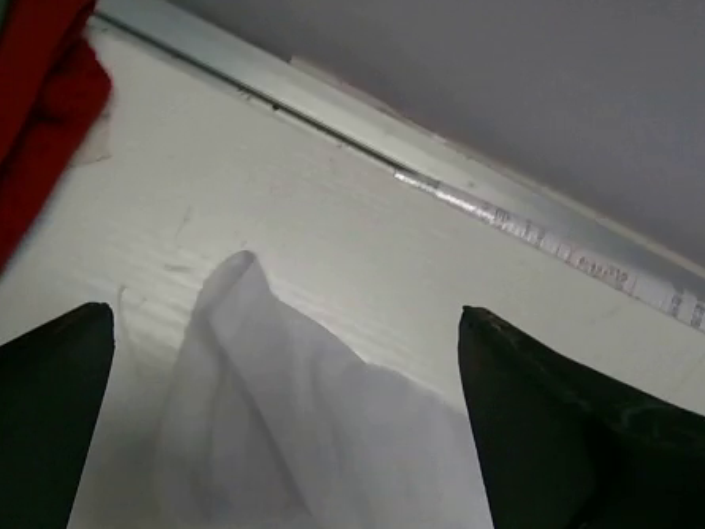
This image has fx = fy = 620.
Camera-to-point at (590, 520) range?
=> 0.083m
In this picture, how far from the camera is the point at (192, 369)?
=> 0.255m
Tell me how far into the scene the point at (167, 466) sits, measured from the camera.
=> 0.247m
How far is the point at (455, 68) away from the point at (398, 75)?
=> 0.030m
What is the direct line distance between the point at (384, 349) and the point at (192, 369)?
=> 0.083m
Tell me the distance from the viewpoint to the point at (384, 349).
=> 0.275m
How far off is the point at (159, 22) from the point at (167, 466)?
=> 0.197m
